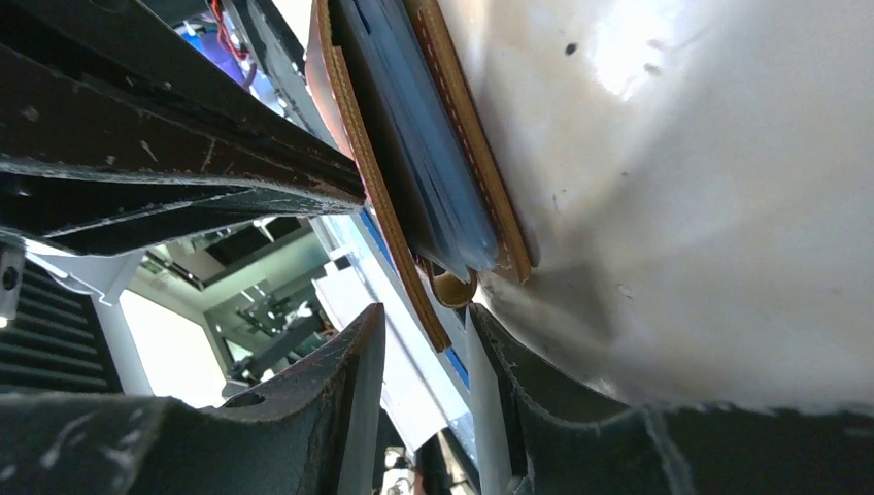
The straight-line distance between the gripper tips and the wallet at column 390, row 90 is 8 centimeters.
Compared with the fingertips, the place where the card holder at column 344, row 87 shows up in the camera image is higher.
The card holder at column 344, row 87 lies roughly 8 centimeters from the fingertips.
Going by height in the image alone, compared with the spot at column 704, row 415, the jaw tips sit higher.
